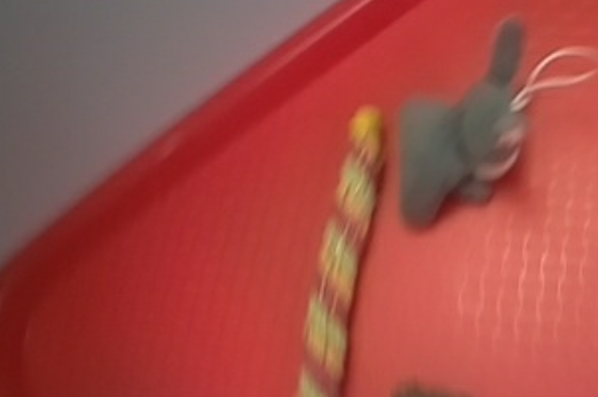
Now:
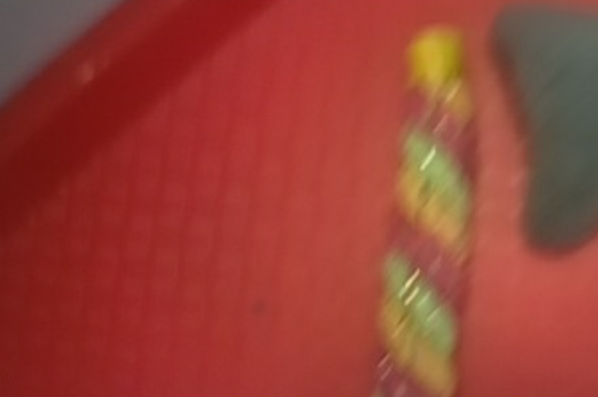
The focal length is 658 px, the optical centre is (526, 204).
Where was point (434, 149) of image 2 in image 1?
[355, 170]
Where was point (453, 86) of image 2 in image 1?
[370, 138]
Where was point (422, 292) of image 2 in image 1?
[342, 245]
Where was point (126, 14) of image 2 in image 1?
[213, 99]
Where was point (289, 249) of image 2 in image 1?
[280, 222]
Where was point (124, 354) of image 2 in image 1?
[188, 274]
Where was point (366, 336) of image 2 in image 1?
[314, 270]
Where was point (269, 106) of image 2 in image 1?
[280, 148]
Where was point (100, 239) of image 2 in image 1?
[185, 214]
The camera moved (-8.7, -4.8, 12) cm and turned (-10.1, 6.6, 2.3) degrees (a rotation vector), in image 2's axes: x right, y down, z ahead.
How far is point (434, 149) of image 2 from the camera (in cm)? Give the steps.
In image 1: (355, 170)
Lens distortion: small
Corrected for the turn = (355, 170) rotated by (10.1, -6.6, -2.3) degrees = (262, 57)
Disparity in x = 262 - 434 = -172 px
Pixels from centre = 262 - 526 = -264 px
Depth = (focal length · move right - pixels from centre · move ahead) / disparity = (658 · (-8.7) - (-264) · 12) / (-172) = (-5724.6 - (-3168)) / (-172) = -2556.6 / (-172) = 14.9 cm
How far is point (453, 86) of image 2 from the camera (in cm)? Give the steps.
In image 1: (370, 138)
Lens distortion: small
Corrected for the turn = (370, 138) rotated by (10.1, -6.6, -2.3) degrees = (275, 21)
Disparity in x = 275 - 453 = -178 px
Pixels from centre = 275 - 526 = -251 px
Depth = (focal length · move right - pixels from centre · move ahead) / disparity = (658 · (-8.7) - (-251) · 12) / (-178) = (-5724.6 - (-3012)) / (-178) = -2712.6 / (-178) = 15.2 cm
